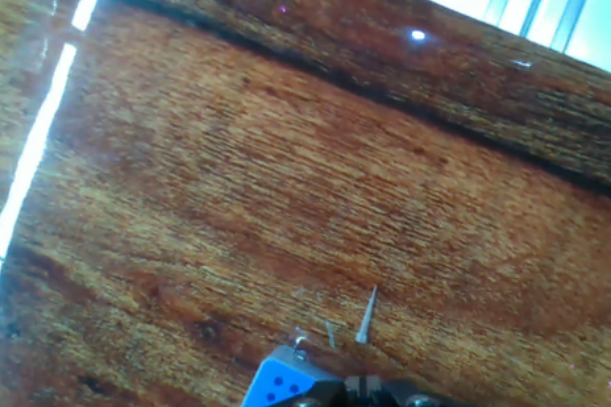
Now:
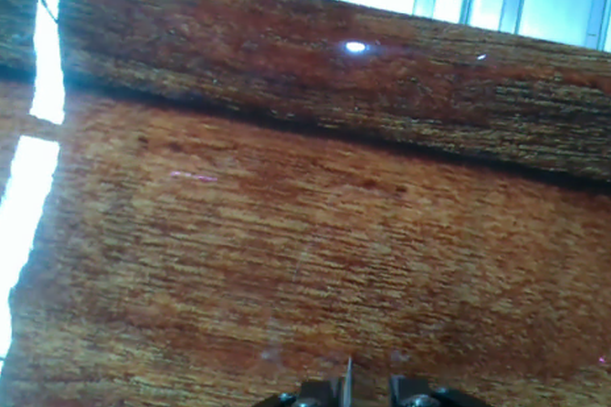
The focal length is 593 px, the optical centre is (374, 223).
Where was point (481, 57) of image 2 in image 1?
[531, 66]
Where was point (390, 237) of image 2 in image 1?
[427, 197]
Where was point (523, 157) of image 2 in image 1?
[548, 154]
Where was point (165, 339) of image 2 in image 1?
[233, 241]
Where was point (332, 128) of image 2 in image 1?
[398, 100]
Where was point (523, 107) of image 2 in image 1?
[556, 113]
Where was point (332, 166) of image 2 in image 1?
[392, 131]
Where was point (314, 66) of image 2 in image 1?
[394, 47]
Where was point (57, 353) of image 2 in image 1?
[145, 235]
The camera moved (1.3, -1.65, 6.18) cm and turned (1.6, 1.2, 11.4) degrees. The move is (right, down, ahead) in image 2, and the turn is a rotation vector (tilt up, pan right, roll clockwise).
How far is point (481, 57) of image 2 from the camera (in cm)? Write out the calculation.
Match in image 1: (531, 66)
Lens distortion: small
Corrected for the turn = (531, 66) rotated by (-1.6, -1.2, -11.4) degrees = (485, 58)
Parallax in x = 485 − 481 = 4 px, too small to triangulate
Depth by eye ≈ 27.0 cm
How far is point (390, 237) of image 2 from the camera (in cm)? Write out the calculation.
Match in image 1: (427, 197)
Lens distortion: small
Corrected for the turn = (427, 197) rotated by (-1.6, -1.2, -11.4) degrees = (410, 205)
Parallax in y = 205 − 237 = -32 px
Pixels from centre = 205 − 223 = -18 px
Depth = (focal length × move down − pixels from centre × move ahead) ÷ parallax = (593 × (-1.65) − (-18) × 6.18) ÷ (-32) = (-978.45 − (-111.24)) ÷ (-32) = -867.21 ÷ (-32) = 27.1 cm
